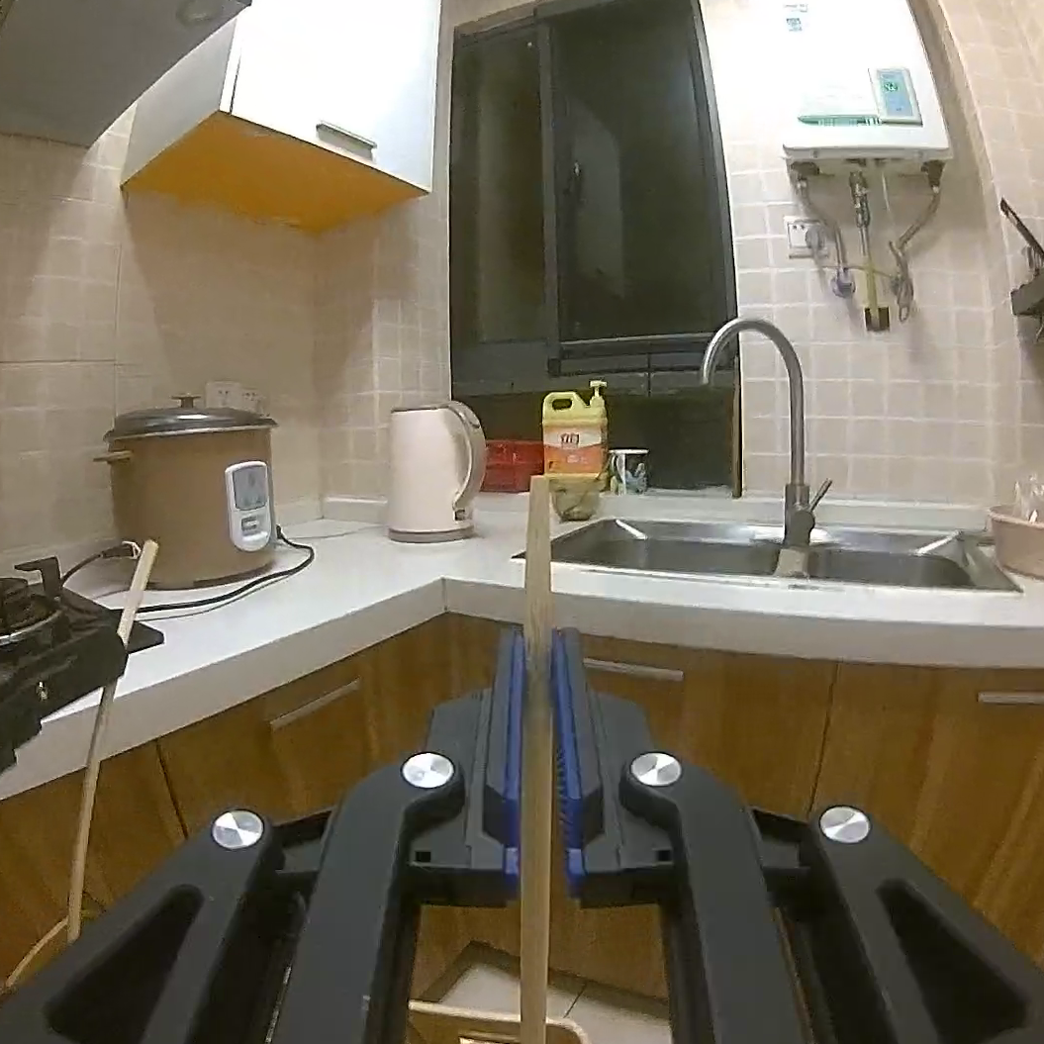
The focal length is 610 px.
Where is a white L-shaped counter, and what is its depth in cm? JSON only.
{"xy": [364, 596], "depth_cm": 71.3}
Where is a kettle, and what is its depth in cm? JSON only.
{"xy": [433, 472], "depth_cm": 104.0}
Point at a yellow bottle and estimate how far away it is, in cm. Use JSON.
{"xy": [574, 442], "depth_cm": 135.8}
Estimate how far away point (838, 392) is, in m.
1.083
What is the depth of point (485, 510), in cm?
137.5
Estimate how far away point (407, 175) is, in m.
1.050
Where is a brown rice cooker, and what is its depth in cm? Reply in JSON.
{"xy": [191, 497], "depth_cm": 71.6}
